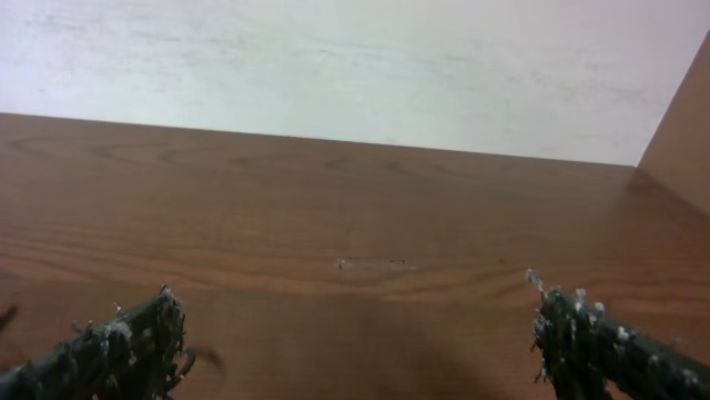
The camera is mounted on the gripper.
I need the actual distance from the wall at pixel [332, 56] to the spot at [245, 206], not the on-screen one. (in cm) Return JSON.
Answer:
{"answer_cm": 27.2}
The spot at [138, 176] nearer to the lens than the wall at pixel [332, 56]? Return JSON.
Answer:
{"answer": true}
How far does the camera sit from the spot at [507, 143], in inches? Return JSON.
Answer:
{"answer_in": 24.6}
